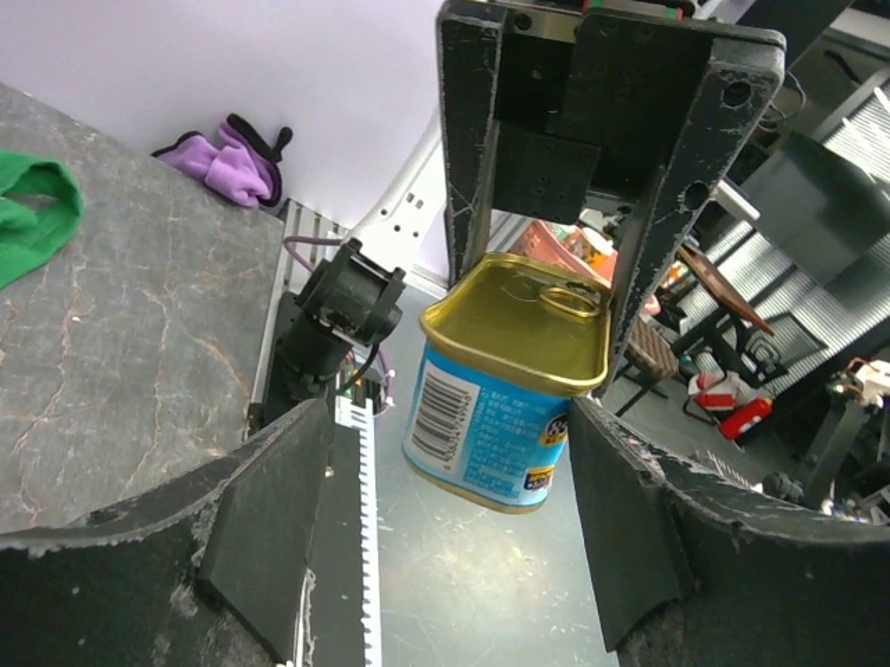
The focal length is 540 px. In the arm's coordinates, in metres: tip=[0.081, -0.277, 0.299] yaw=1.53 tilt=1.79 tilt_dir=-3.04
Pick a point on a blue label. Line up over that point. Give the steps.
Blue label: at (490, 437)
Where the gripper would land: (444, 402)
Gap right in the image ≈ 0.017 m
Gap up in the image ≈ -0.003 m
Image right, in the arm's axes = (cos(yaw), sin(yaw)) = (cos(1.53), sin(1.53)) = (0.041, 0.999)
Image up, in the arm's axes = (-sin(yaw), cos(yaw)) = (-0.999, 0.041)
Move = gap right × image right + gap up × image up = 0.017 × (0.041, 0.999) + (-0.003) × (-0.999, 0.041) = (0.004, 0.017) m
Target = tip + move = (0.081, -0.277) + (0.004, 0.017) = (0.085, -0.260) m
Length of the move = √(0.004² + 0.017²) = 0.017 m
Already lined up (within 0.02 m)? 0.017 < 0.02, so yes
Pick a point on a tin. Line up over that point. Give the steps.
Tin: at (518, 336)
Where the gripper would land: (444, 402)
Gap right in the image ≈ 0.016 m
Gap up in the image ≈ 0.024 m
Image right, in the arm's axes = (cos(yaw), sin(yaw)) = (cos(1.53), sin(1.53)) = (0.041, 0.999)
Image up, in the arm's axes = (-sin(yaw), cos(yaw)) = (-0.999, 0.041)
Move = gap right × image right + gap up × image up = 0.016 × (0.041, 0.999) + 0.024 × (-0.999, 0.041) = (-0.023, 0.017) m
Target = tip + move = (0.081, -0.277) + (-0.023, 0.017) = (0.058, -0.260) m
Length of the move = √((-0.023)² + 0.017²) = 0.029 m
Already lined up (within 0.02 m)? 0.029 ≥ 0.02, so no
